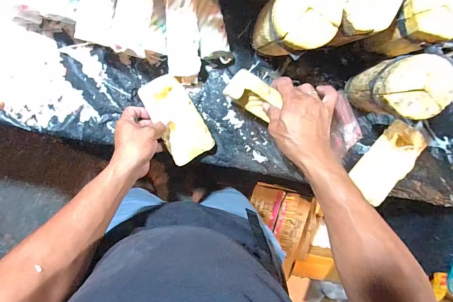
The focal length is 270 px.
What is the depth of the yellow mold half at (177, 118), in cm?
51.5
